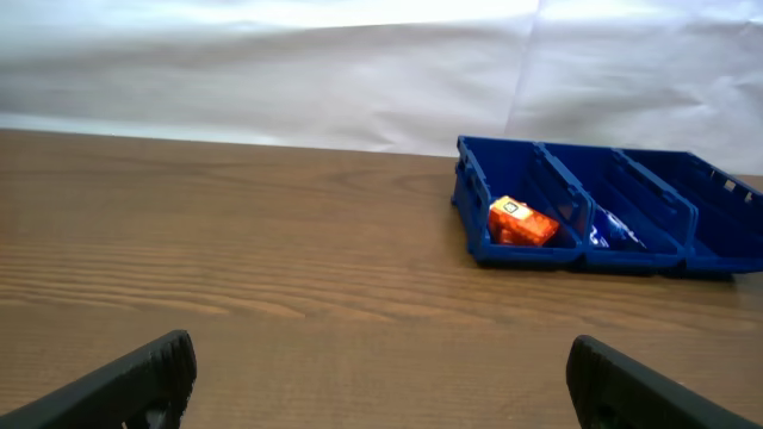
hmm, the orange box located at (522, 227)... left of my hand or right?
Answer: right
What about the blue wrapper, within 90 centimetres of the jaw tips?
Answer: yes
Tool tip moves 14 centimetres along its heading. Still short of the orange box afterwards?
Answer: yes
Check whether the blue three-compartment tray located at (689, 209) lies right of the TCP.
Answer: yes
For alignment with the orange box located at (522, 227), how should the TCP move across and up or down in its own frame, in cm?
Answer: right by 13.0 / down by 10.6
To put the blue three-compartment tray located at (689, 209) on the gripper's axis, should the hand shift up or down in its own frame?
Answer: down
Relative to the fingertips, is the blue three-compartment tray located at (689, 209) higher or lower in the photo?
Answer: higher
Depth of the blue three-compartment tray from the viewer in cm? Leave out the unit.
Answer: 35.6
